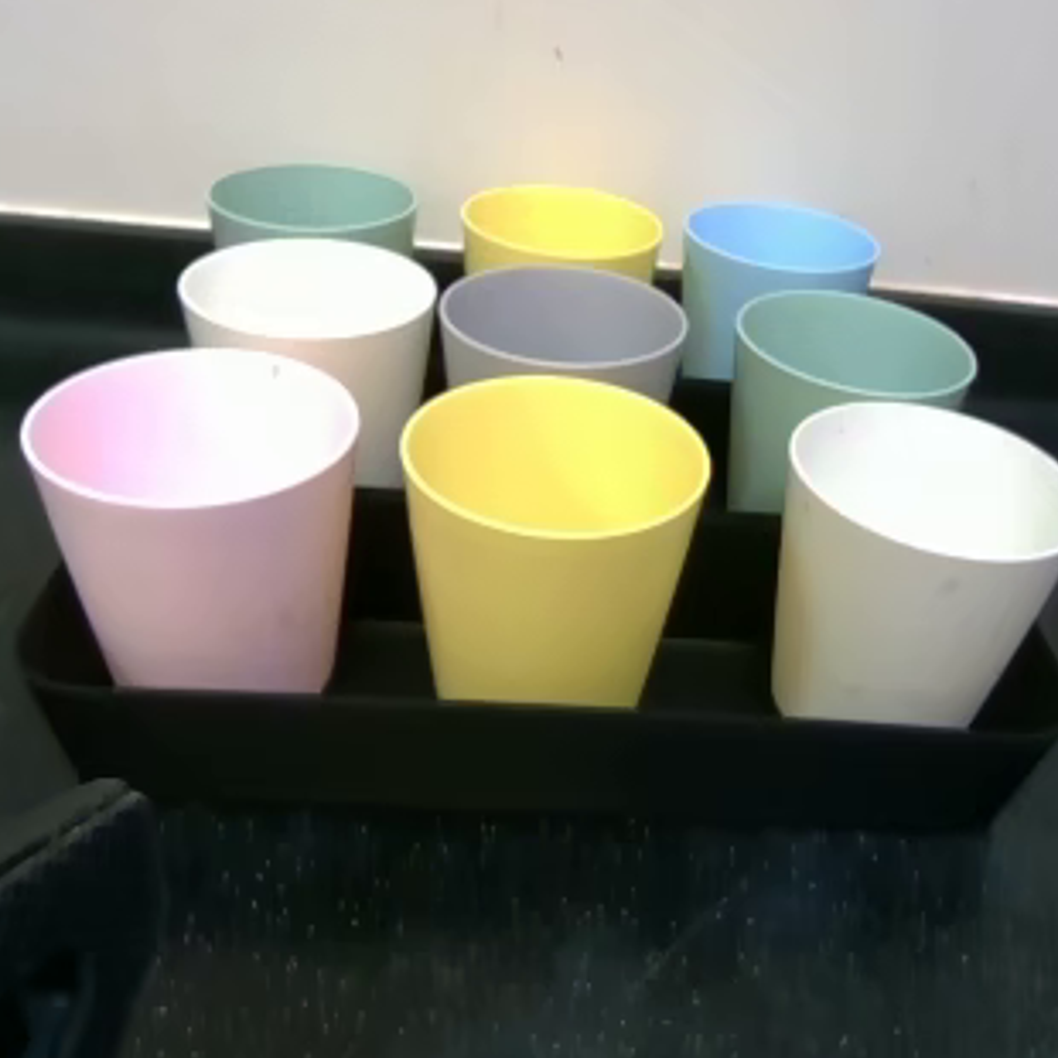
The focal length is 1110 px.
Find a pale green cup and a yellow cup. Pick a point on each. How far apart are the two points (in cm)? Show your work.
Pale green cup: pixel (841, 346), depth ≈ 39.2 cm
Yellow cup: pixel (554, 462), depth ≈ 31.6 cm
Difference in the image plane ≈ 10.7 cm
Depth difference = 39.2 − 31.6 = 7.6 cm
Total distance = √(difference in the image plane² + depth difference²) = √(10.7² + 7.6²) = 13.1 cm
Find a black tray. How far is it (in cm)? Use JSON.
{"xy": [697, 755], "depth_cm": 27.9}
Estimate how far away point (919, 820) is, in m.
0.299
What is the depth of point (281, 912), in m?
0.259
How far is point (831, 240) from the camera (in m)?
0.452
